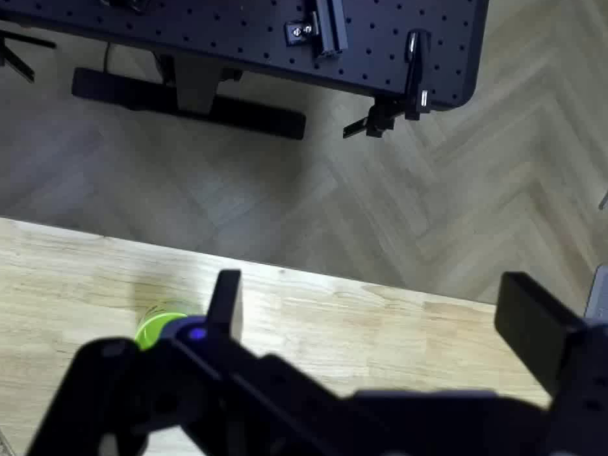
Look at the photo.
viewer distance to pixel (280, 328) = 0.645 meters
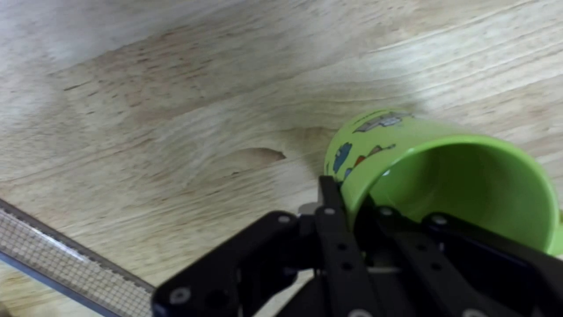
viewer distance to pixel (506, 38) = 0.197 meters
